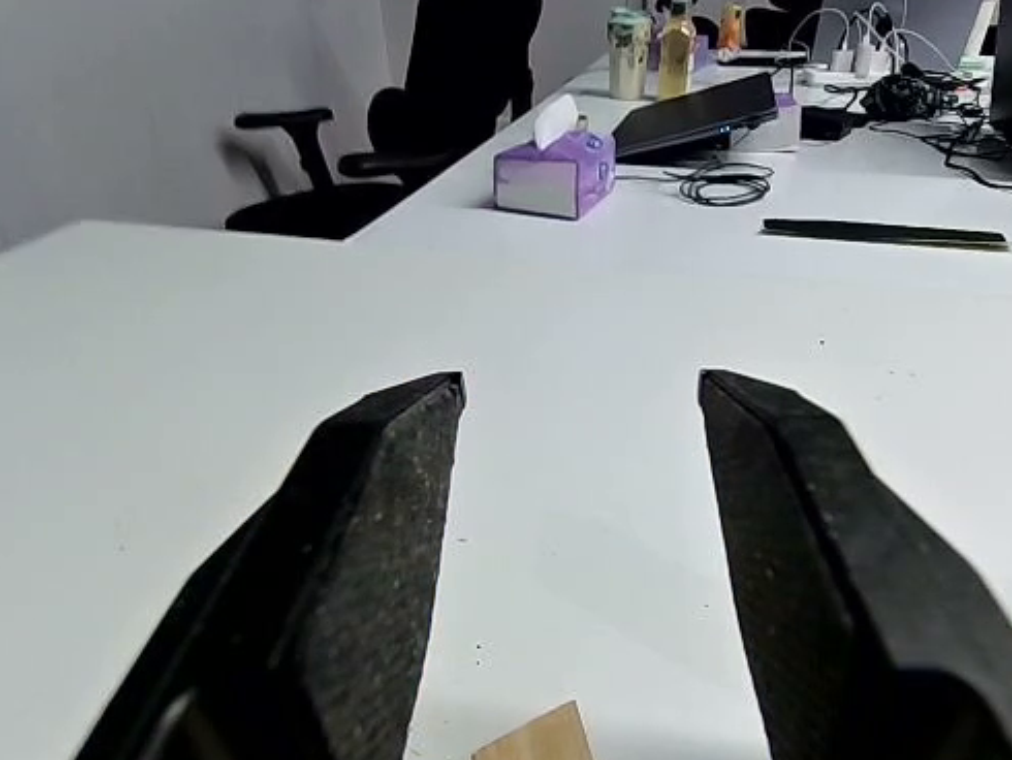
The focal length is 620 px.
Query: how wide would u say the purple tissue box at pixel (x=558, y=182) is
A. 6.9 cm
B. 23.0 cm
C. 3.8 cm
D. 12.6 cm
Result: A. 6.9 cm
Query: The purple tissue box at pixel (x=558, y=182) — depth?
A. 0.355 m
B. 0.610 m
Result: B. 0.610 m
